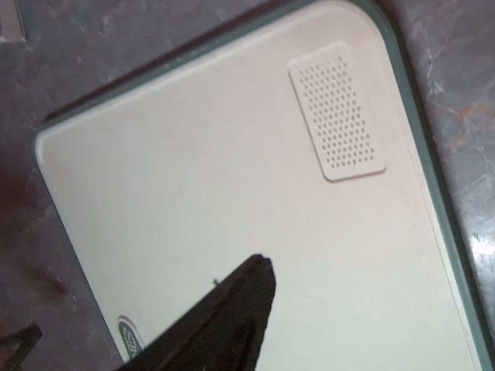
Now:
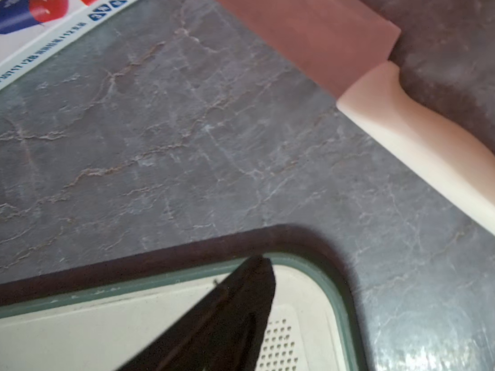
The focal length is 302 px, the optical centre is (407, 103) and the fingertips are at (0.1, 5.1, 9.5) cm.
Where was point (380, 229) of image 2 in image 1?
out of view
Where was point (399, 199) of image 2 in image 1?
out of view
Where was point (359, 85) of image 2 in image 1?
out of view
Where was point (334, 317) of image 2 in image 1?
[388, 59]
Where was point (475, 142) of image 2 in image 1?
out of view
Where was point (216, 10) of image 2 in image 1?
out of view
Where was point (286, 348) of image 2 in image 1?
[349, 90]
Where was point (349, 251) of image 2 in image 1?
out of view
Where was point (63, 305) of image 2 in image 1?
[173, 69]
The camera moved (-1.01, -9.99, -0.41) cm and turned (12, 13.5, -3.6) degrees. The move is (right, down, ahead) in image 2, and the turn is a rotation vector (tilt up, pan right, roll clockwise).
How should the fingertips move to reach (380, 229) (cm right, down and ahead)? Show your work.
In image 1: out of view, so can't triangulate
Depth by eye ≈ 16.1 cm
Right of the camera ≈ -1.4 cm
Down from the camera ≈ 6.2 cm
From the fingertips = (right, down, depth) − fingertips = (-1.4, 6.2, 16.1) − (0.1, 5.1, 9.5) = (-1.5, 1.1, 6.6) cm
Between the fingers? no
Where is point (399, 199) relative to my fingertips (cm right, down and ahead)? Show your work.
In image 1: out of view, so can't triangulate
Depth by eye ≈ 16.0 cm
Right of the camera ≈ -0.4 cm
Down from the camera ≈ 4.7 cm
From the fingertips = (right, down, depth) − fingertips = (-0.4, 4.7, 16.0) − (0.1, 5.1, 9.5) = (-0.5, -0.4, 6.5) cm
Between the fingers? no
